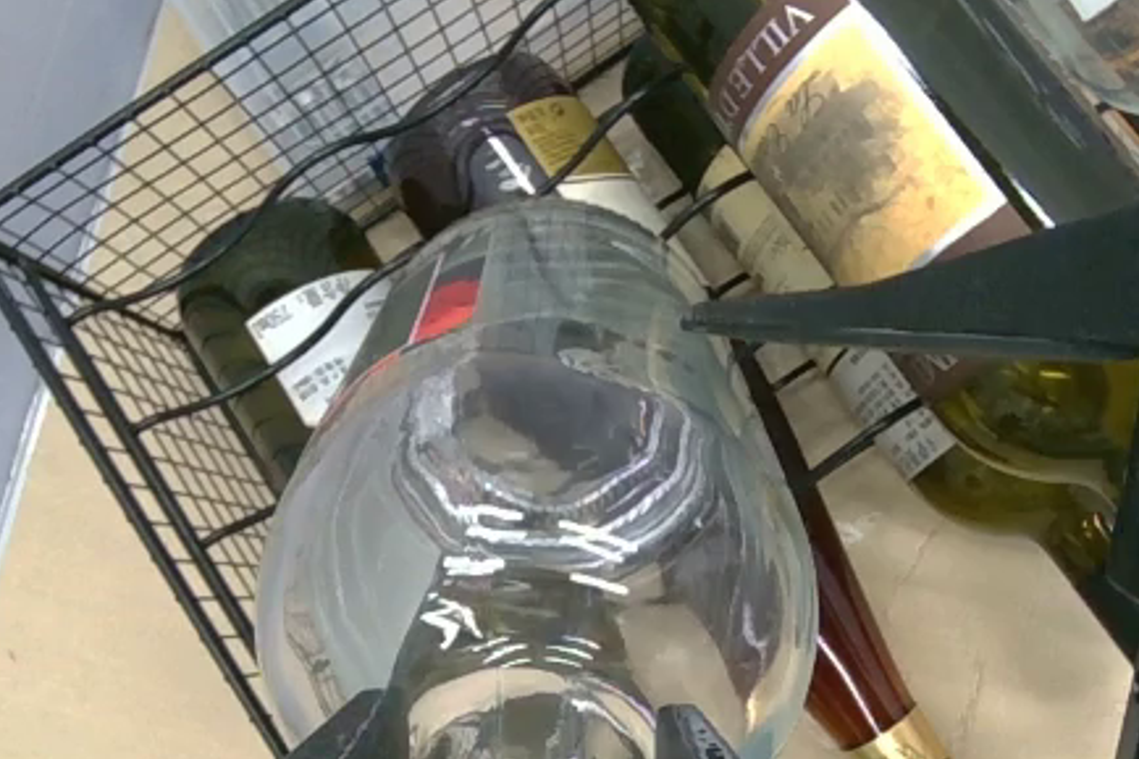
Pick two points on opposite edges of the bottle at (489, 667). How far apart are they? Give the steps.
Real size ≈ 8.8 cm
Endpoints: (264, 662), (807, 675)
Apparent size = sqrt((807 - 264)^2 + (675 - 662)^2) = 543 px
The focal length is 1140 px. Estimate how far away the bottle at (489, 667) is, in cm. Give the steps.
Depth = focal length * real size / apparent size = 1140 * 8.8 / 543 = 18.5 cm
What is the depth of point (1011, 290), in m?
0.151
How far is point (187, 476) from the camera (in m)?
0.392
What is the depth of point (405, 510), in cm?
16.8
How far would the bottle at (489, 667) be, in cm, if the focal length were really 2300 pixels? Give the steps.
Depth = focal length * real size / apparent size = 2300 * 8.8 / 543 = 37.3 cm
